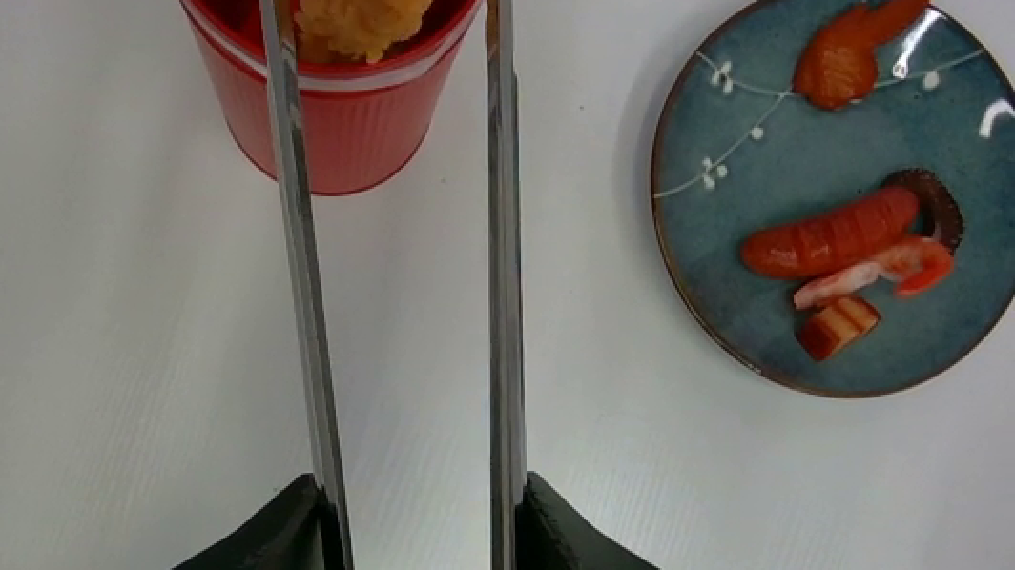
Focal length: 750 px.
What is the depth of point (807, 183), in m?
0.391
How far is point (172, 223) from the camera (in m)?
0.366
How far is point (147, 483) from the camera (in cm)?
36.6
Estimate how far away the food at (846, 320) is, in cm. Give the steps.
True size ≈ 3.8 cm
Endpoints: (804, 346), (871, 305)
Size in the image = √((871 − 804)² + (346 − 305)²) = 79 px
Distance from the camera = focal length × true size / size in the image = 750 × 3.8 / 79 = 36.1 cm
